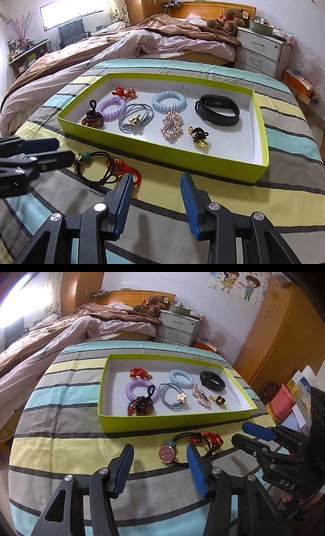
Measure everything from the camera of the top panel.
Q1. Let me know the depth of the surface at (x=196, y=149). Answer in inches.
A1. 7 in

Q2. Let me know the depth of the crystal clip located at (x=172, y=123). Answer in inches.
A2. 8 in

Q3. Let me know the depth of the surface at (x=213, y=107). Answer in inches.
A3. 9 in

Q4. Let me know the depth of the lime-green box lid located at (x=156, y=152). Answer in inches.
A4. 6 in

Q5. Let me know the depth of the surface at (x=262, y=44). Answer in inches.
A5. 32 in

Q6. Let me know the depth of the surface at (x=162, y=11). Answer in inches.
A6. 73 in

